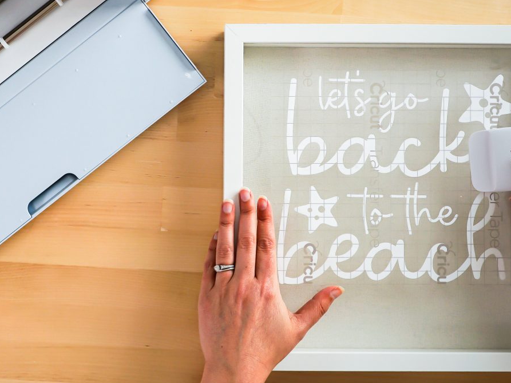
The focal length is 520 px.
viewer distance to the glass panel at (395, 190): 49.1cm
camera-to-white vinyl decal at (395, 196) distance: 49.1cm
the cricut scraper tool at (501, 158) depth estimate: 46.1cm
the white vinyl star at (487, 104) camera depth: 49.1cm
camera depth of the white picture frame at (421, 38): 48.3cm
